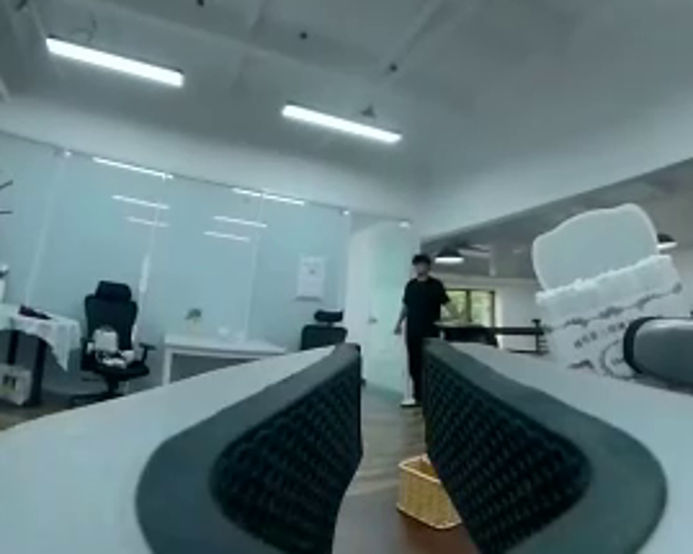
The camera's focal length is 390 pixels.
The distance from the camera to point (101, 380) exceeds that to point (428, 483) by 2.78 m.
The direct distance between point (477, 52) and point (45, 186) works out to 4.60 m.
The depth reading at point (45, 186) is 3.31 m.
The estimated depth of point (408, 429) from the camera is 3.79 m.
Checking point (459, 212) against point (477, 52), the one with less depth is point (477, 52).
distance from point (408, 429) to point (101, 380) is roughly 2.84 m
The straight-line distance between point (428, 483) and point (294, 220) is 3.94 m.
